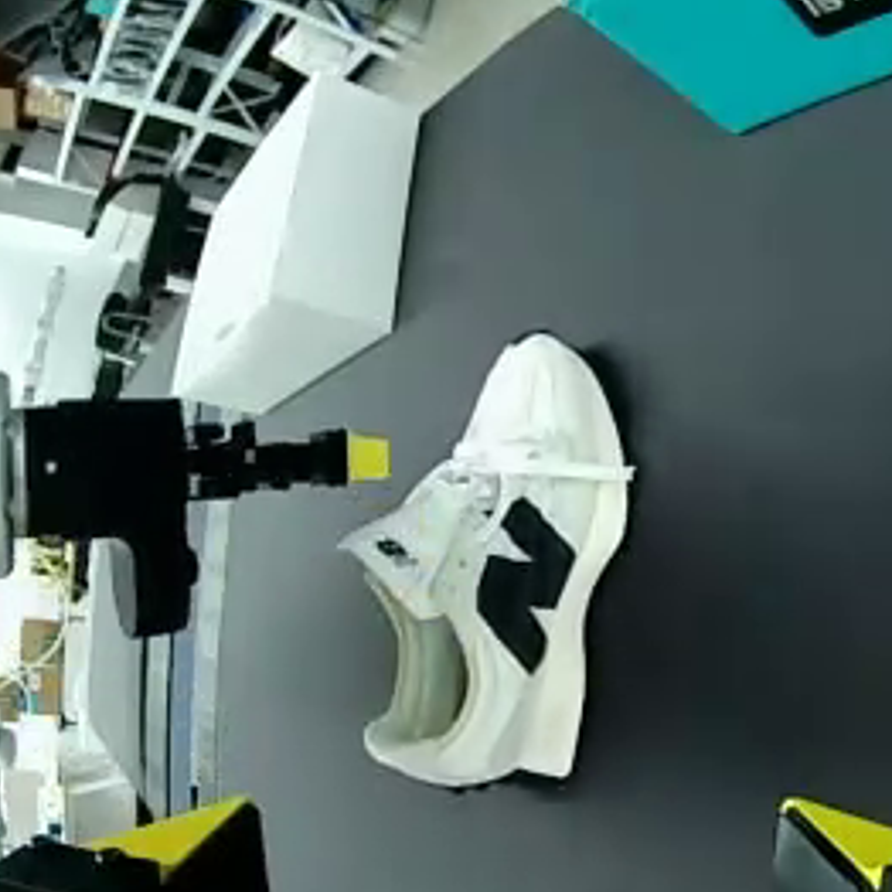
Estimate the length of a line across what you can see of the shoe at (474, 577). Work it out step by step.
Real size ≈ 28.0 cm
Edge pixels: (429, 782), (527, 337)
Apparent size = √((527 - 429)² + (782 - 337)²) = 456 px
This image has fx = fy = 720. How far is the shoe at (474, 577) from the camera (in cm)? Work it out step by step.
Depth = focal length × real size / apparent size = 720 × 28.0 / 456 = 44.2 cm
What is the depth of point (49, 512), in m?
0.27
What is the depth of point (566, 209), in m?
0.51
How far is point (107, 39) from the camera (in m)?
2.48
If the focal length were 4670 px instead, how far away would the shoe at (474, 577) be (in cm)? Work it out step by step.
Depth = focal length × real size / apparent size = 4670 × 28.0 / 456 = 286.8 cm
